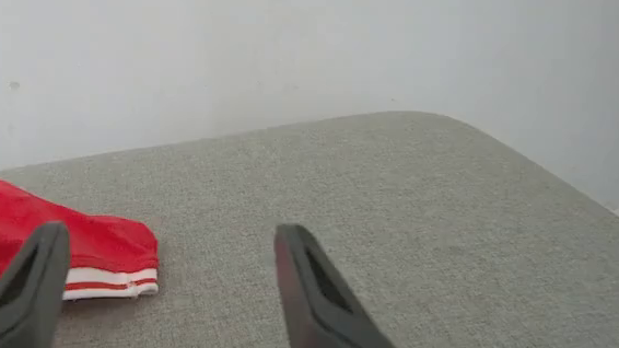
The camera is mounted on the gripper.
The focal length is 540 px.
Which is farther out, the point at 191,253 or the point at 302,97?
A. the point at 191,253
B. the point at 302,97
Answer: B
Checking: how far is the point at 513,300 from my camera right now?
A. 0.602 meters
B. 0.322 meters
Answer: B
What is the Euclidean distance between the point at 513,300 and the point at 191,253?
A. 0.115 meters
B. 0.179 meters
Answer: B
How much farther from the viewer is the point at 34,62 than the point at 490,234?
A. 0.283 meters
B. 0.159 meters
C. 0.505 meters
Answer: B
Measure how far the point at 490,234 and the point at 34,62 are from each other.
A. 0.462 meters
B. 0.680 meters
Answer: A
